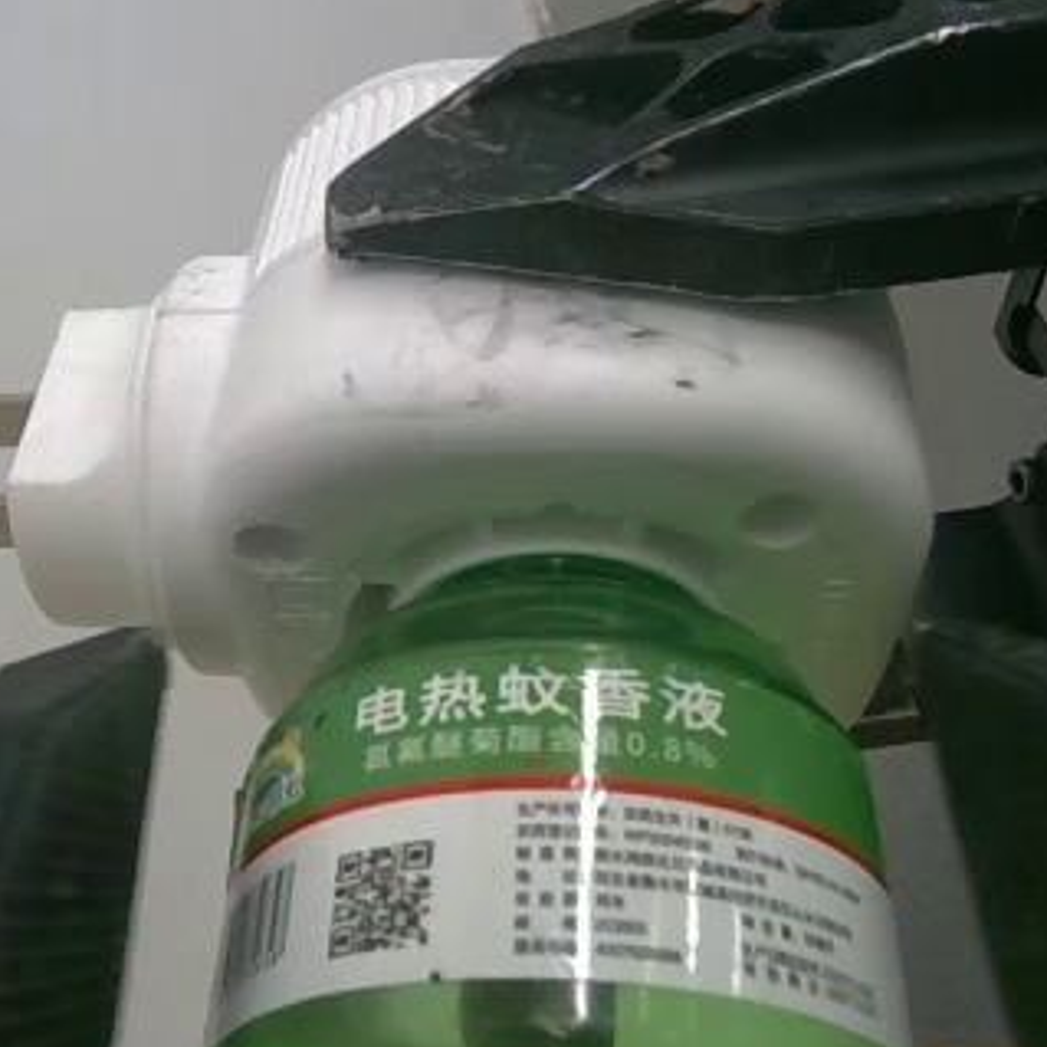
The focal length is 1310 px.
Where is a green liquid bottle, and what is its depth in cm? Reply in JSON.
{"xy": [559, 953], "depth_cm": 7.0}
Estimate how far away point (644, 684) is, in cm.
7.8
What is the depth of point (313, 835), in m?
0.08
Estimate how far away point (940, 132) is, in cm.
8.4
